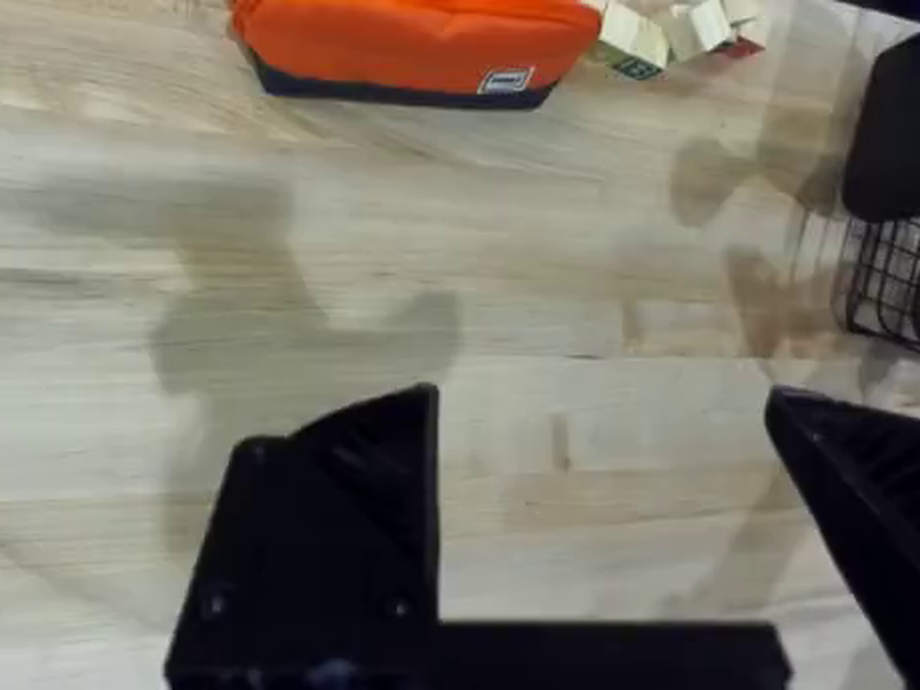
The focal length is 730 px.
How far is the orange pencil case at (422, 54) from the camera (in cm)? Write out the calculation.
Real span ≈ 21.2 cm
Edges: (251, 54), (582, 54)
Span in the image = 582 - 251 = 331 px
Depth = focal length * real span / span in the image = 730 * 21.2 / 331 = 46.8 cm
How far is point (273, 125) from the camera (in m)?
0.477
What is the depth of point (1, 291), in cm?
42.6
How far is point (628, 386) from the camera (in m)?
0.592
